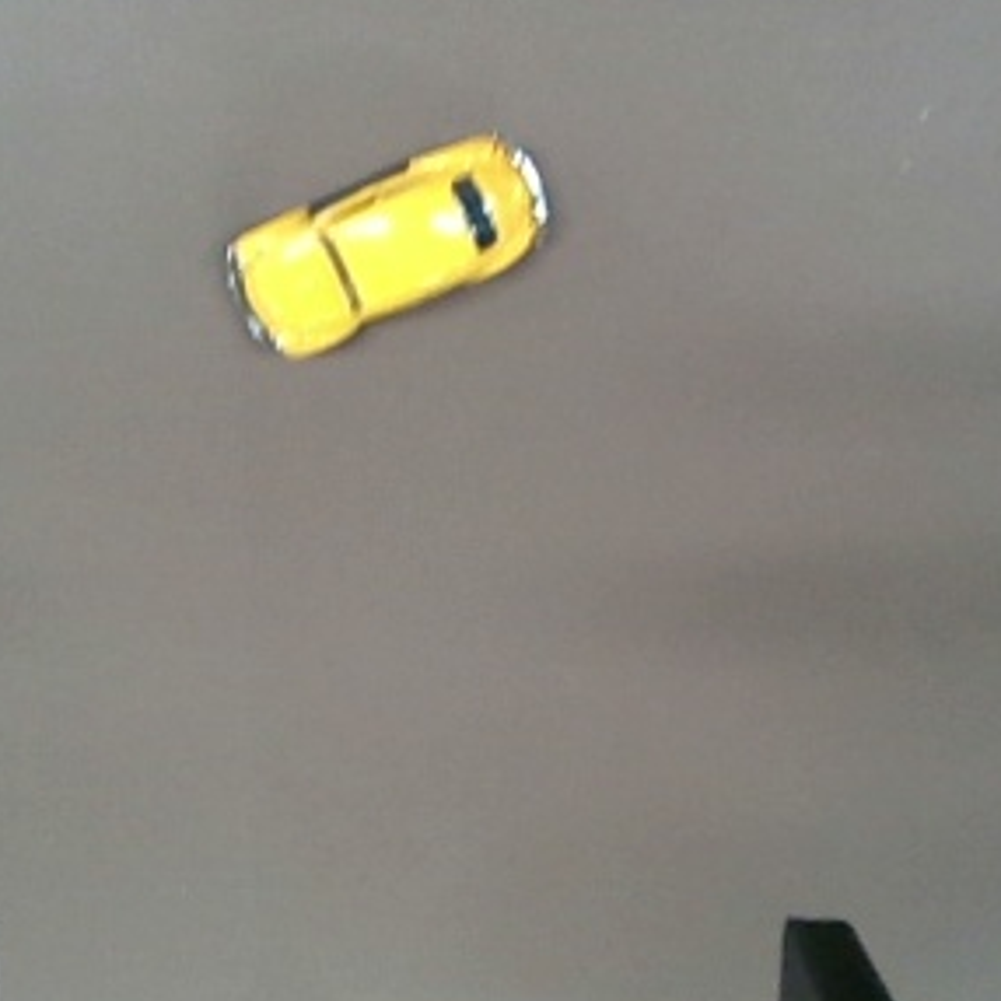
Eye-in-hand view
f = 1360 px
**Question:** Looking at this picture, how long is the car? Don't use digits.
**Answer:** four inches

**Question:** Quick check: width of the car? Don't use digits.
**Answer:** two inches

